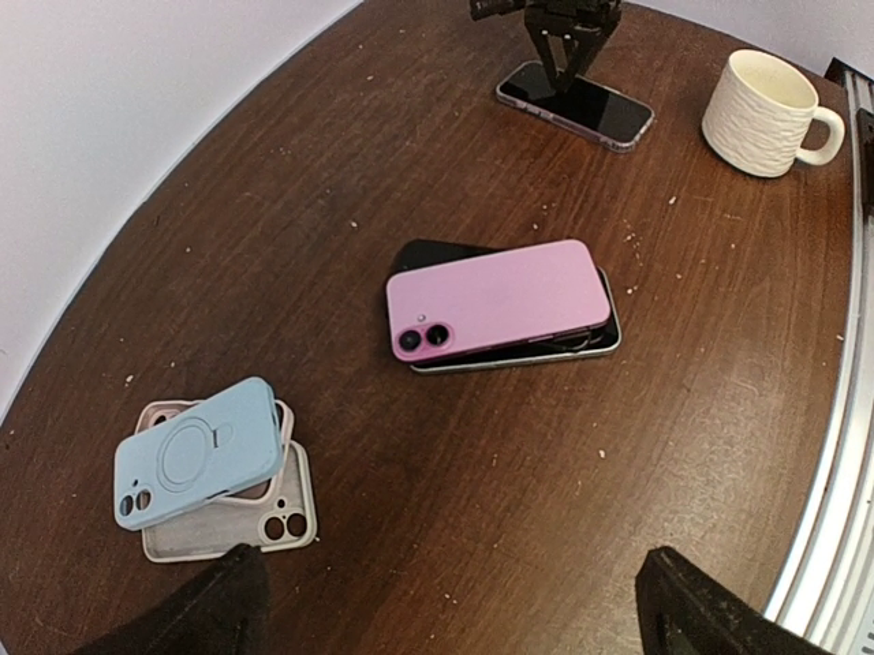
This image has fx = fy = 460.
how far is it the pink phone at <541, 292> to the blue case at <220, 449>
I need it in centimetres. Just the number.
23.7
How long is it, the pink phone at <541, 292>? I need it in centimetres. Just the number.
14.4
